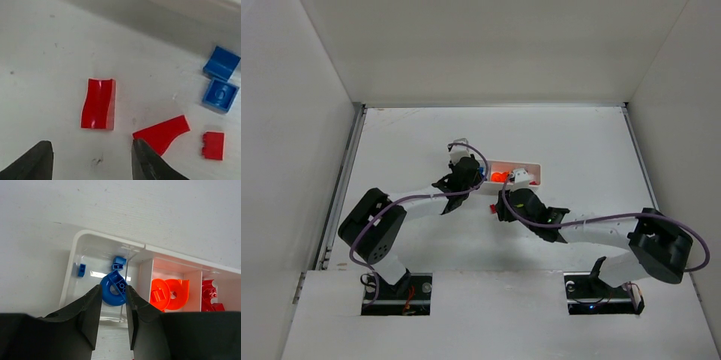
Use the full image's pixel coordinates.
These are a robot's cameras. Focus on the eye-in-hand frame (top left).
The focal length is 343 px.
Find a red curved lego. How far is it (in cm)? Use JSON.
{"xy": [100, 103], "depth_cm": 21.0}
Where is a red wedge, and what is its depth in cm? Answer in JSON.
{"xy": [160, 133], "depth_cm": 19.5}
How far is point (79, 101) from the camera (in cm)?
22.6
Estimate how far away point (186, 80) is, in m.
0.208
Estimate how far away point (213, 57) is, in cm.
20.1
